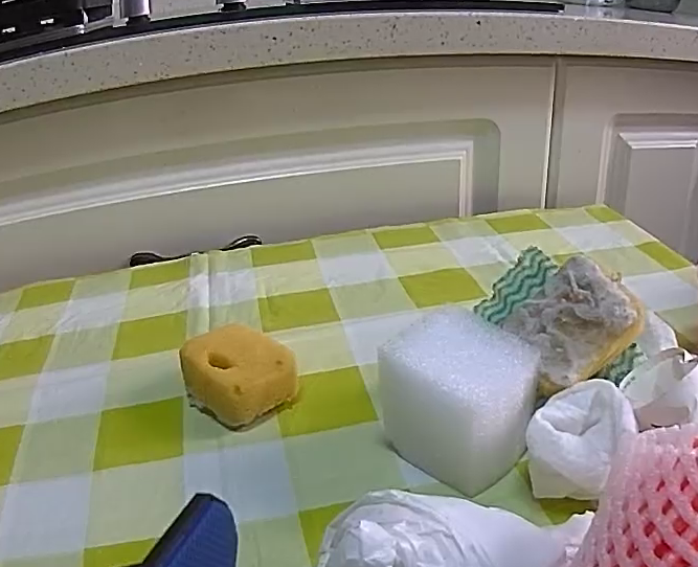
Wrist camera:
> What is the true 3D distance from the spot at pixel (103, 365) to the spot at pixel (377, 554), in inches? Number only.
12.2
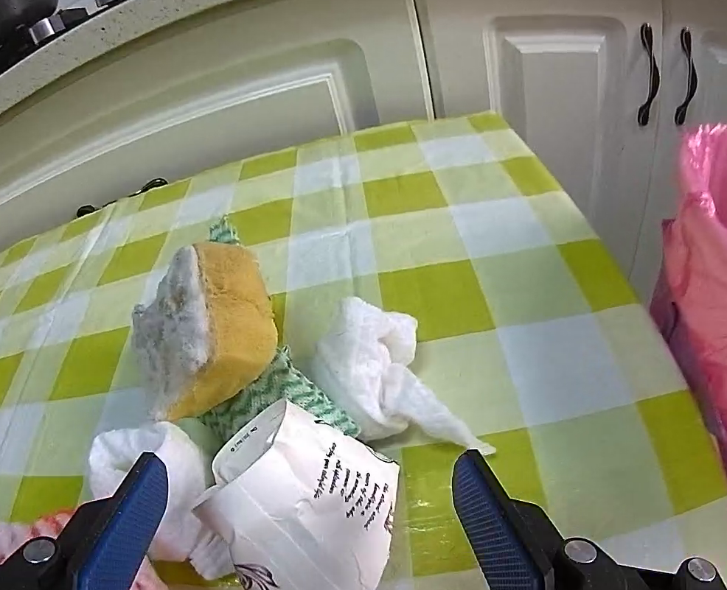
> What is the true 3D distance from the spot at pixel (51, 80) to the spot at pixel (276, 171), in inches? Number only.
10.2
